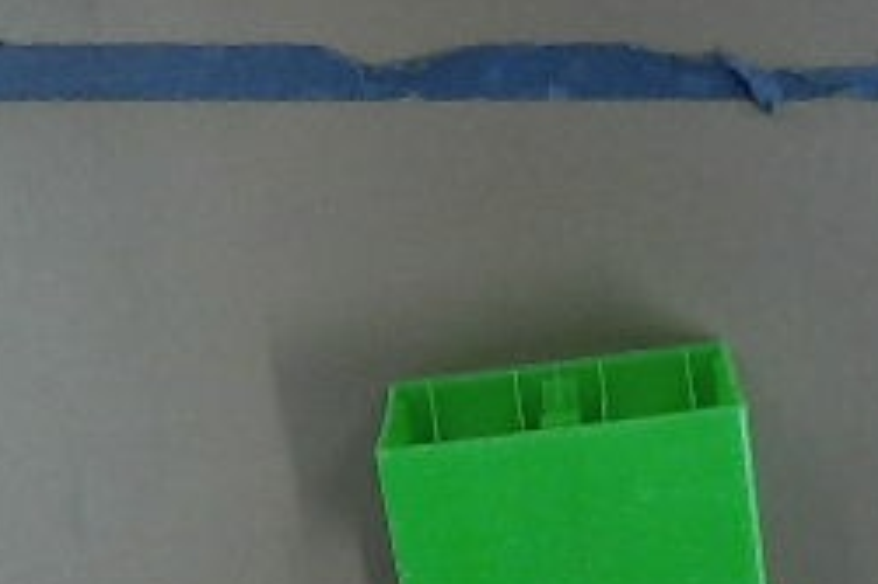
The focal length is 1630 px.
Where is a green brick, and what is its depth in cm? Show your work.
Pixel: (568, 540)
Edges: (395, 556), (758, 506)
Size in the image = √((758 - 395)² + (556 - 506)²) = 366 px
True size ≈ 6.2 cm
Distance = focal length · true size / size in the image = 1630 · 6.2 / 366 = 27.6 cm
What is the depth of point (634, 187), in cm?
29.1
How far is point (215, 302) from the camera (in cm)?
30.0
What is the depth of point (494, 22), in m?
0.283
